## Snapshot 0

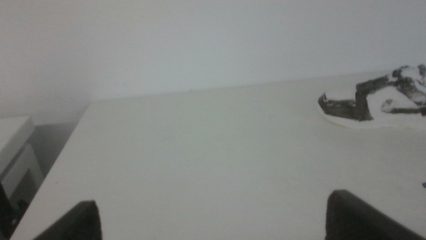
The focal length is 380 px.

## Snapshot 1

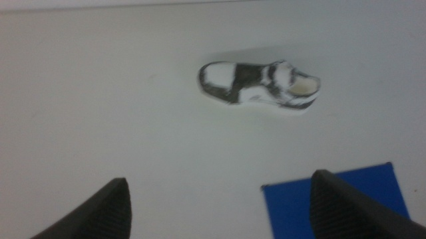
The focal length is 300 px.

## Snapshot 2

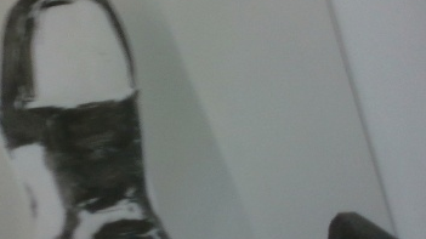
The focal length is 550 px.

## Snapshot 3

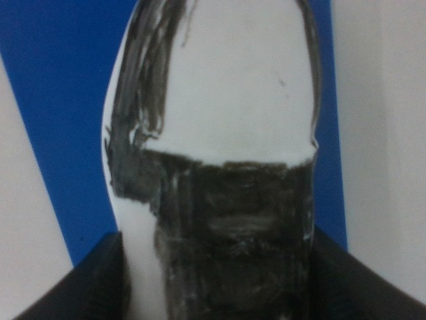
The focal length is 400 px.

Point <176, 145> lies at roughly 9 cm from the camera.
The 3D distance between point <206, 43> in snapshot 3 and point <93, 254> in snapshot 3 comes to 6 cm.
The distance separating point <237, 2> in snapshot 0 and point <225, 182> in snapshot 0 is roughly 31 cm.
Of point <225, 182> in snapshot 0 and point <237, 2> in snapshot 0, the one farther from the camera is point <237, 2> in snapshot 0.
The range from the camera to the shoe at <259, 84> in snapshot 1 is 39 cm.
